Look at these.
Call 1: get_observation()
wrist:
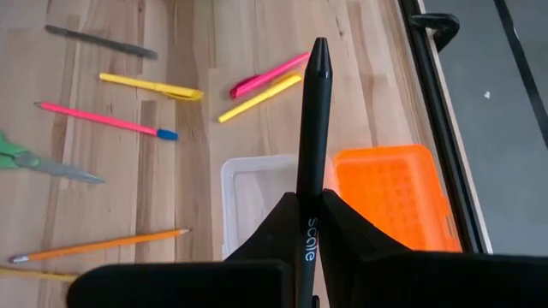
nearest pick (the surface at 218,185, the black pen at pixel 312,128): black pen at pixel 312,128
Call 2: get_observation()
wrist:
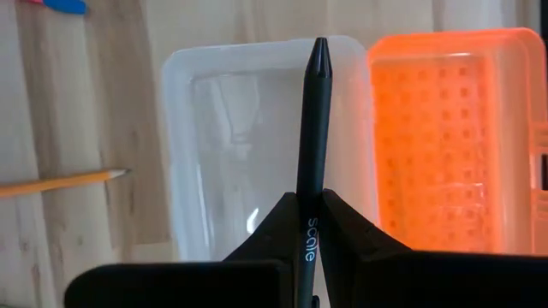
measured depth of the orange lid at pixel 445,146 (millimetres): 226
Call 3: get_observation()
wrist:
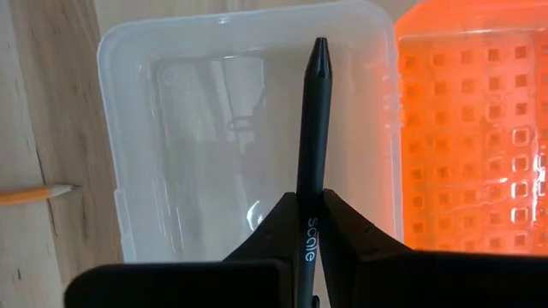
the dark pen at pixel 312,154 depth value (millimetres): 94
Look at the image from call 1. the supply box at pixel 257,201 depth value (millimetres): 344
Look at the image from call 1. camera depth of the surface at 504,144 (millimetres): 1484
